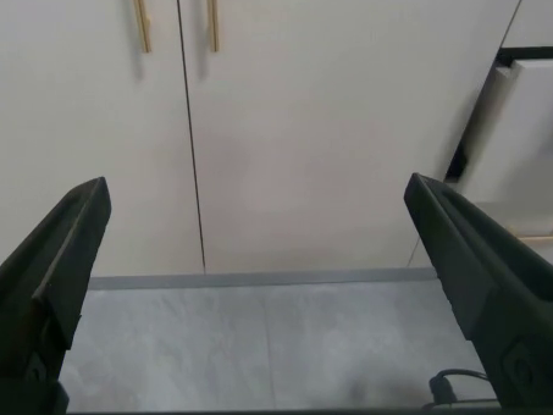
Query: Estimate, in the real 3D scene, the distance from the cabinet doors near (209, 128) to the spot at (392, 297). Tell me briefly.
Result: About 555 millimeters.
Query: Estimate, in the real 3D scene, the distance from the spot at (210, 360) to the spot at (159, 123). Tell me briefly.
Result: About 451 millimeters.
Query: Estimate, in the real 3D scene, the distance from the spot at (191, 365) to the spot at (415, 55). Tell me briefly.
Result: About 624 millimeters.
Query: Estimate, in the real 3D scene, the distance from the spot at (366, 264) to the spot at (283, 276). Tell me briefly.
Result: About 171 millimeters.
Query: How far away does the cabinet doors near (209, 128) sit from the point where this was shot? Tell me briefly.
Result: Roughly 553 millimeters from the viewpoint.
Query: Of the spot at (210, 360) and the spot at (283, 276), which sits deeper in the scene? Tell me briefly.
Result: The spot at (283, 276) is the more distant one.
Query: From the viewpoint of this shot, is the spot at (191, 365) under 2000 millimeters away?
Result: Yes
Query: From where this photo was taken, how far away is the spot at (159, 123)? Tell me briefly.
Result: The spot at (159, 123) sits about 535 millimeters away.
